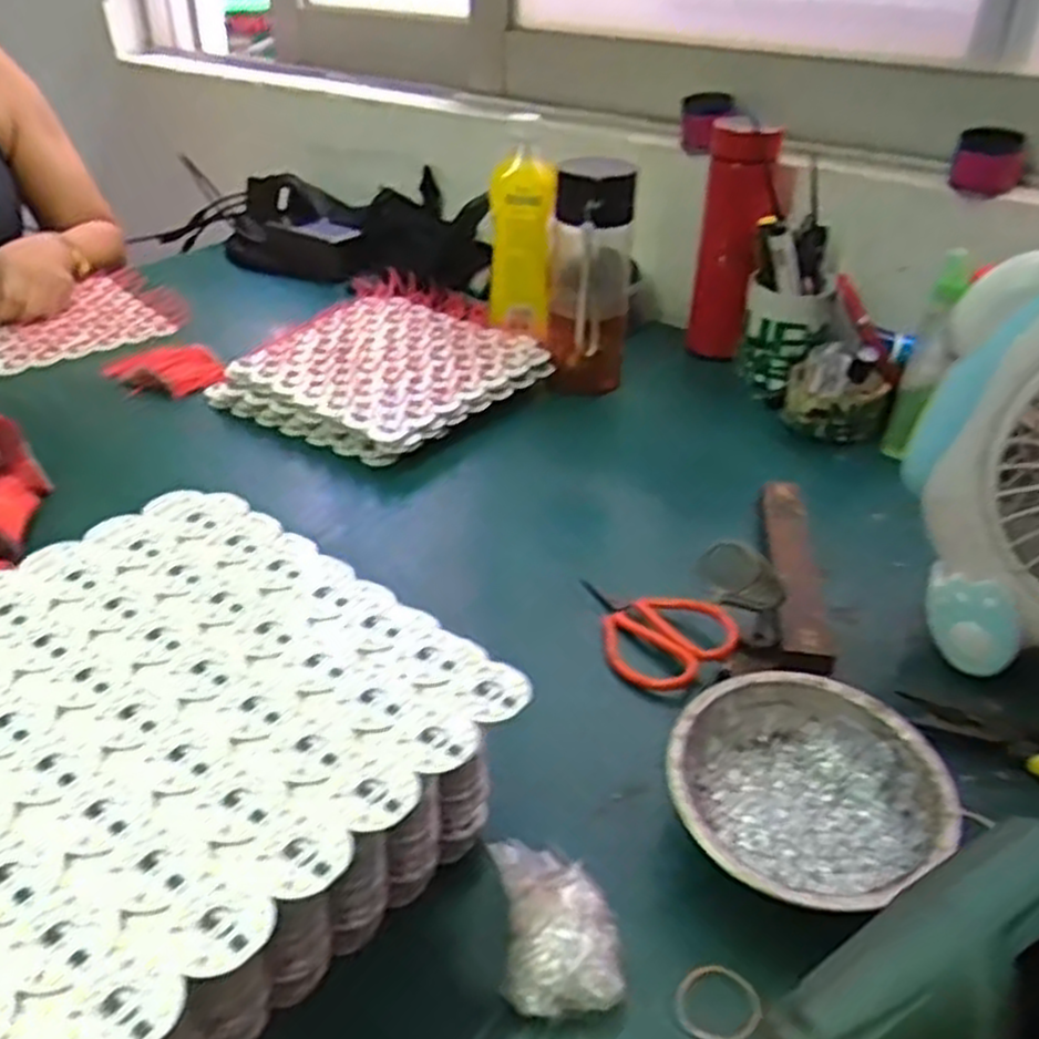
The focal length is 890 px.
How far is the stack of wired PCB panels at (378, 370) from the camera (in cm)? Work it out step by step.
Endpoints: (204, 394), (553, 366)
Real span ~ 33.4 cm
Apparent span = sqrt((553 - 204)**2 + (394 - 366)**2) = 350 px
Distance = focal length * real span / apparent span = 890 * 33.4 / 350 = 84.9 cm
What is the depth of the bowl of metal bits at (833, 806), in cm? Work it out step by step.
Endpoints: (667, 787), (957, 789)
Real span ~ 14.0 cm
Apparent span = sqrt((957 - 667)**2 + (789 - 787)**2) = 290 px
Distance = focal length * real span / apparent span = 890 * 14.0 / 290 = 43.0 cm
